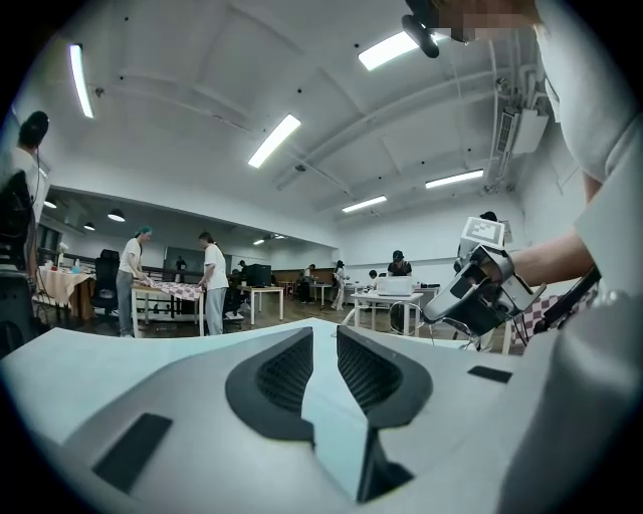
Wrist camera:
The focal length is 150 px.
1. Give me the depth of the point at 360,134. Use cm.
Approx. 223 centimetres.
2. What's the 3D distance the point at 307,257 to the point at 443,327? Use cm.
Approx. 476 centimetres.
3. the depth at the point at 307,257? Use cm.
Approx. 584 centimetres.
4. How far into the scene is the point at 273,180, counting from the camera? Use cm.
Approx. 355 centimetres.
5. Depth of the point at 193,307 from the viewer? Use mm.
Approx. 2335 millimetres.
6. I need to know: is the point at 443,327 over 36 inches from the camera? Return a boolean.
True
